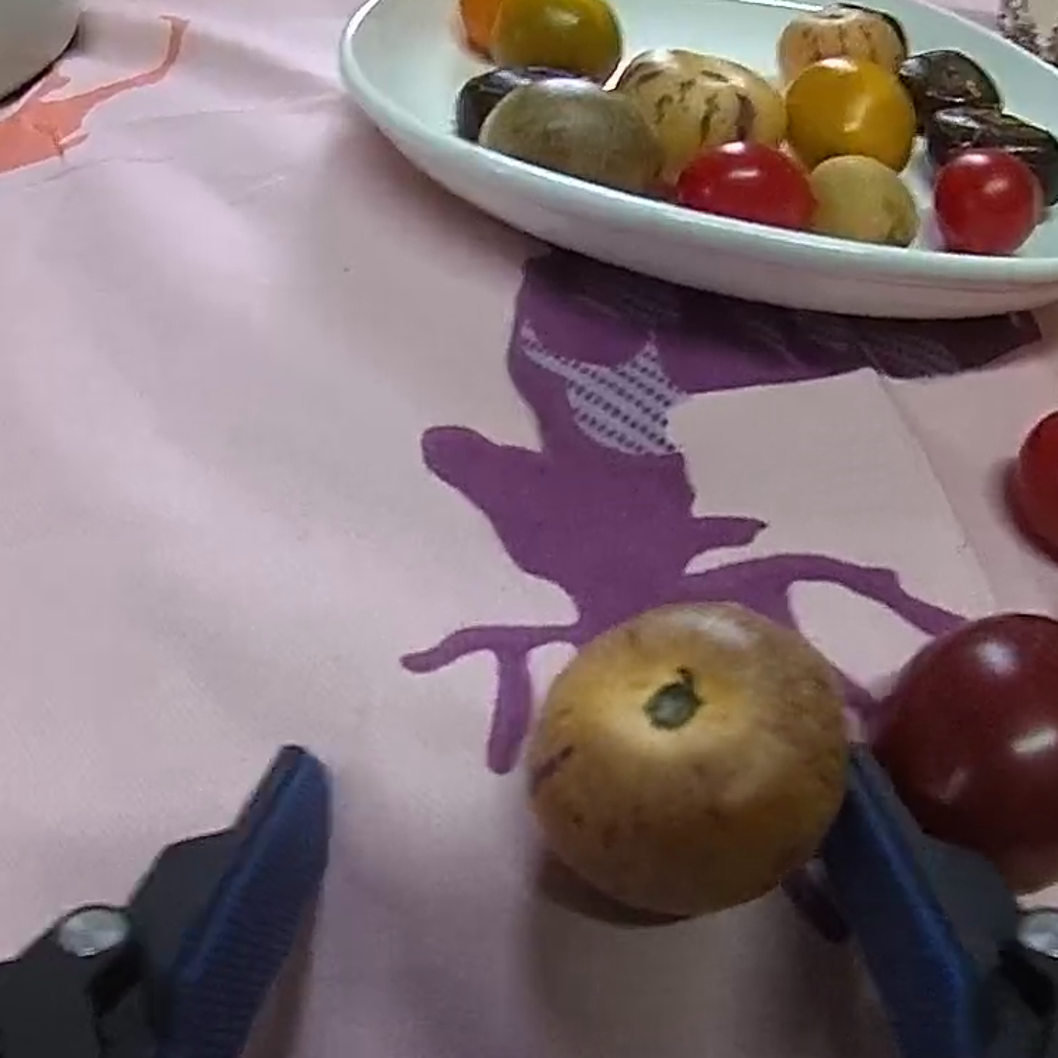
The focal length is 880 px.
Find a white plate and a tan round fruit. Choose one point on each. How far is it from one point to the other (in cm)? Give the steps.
White plate: pixel (407, 65), depth ≈ 23.7 cm
Tan round fruit: pixel (693, 736), depth ≈ 9.4 cm
Offset across the image ≈ 17.4 cm
Depth offset = 23.7 − 9.4 = 14.3 cm
Total distance = √(offset across the image² + depth offset²) = √(17.4² + 14.3²) = 22.5 cm
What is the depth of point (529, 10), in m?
0.224
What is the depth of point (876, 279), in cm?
15.8
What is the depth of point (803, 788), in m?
0.093
